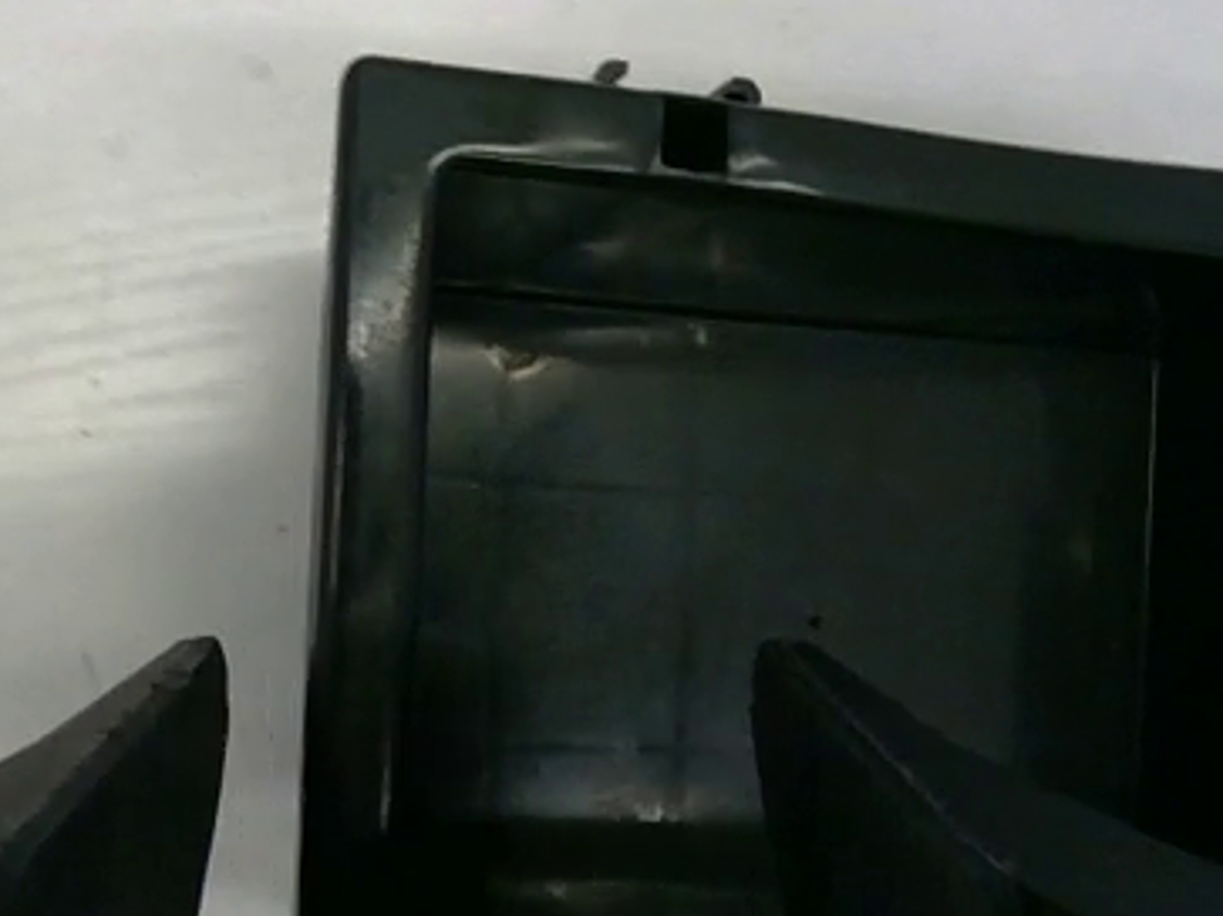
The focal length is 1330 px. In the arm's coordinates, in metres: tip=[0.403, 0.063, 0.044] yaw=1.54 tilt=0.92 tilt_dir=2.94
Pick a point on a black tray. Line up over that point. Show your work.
Black tray: pixel (362, 668)
Going straight down, the gripper lands at: (439, 616)
Error right in the picture ≈ -0.019 m
Error up in the picture ≈ 0.001 m
Picture right, in the arm's axes = (cos(yaw), sin(yaw)) = (cos(1.54), sin(1.54)) = (0.031, 1.000)
Picture up, in the arm's axes = (-sin(yaw), cos(yaw)) = (-1.000, 0.031)
Move = error right × picture right + error up × picture up = -0.019 × (0.031, 1.000) + 0.001 × (-1.000, 0.031) = (-0.002, -0.019) m
New position = tip + move = (0.403, 0.063) + (-0.002, -0.019) = (0.401, 0.044) m
Length of the move = √((-0.002)² + (-0.019)²) = 0.019 m
Lined up before moving (within 0.02 m)? 0.019 < 0.02, so yes
